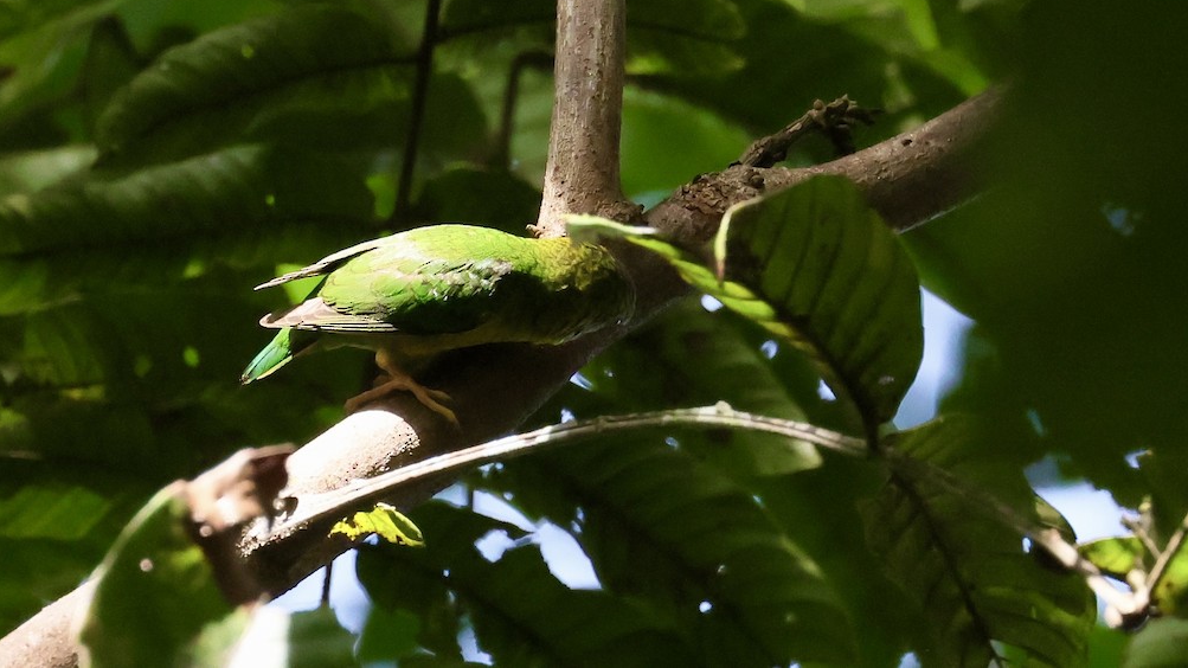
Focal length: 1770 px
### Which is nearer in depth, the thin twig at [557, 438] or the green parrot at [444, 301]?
The thin twig is closer.

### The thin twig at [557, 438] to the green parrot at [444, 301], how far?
My estimate is 8.8 cm.

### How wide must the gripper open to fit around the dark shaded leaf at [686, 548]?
5.2 cm

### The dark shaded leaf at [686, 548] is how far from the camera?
Around 63.7 cm.

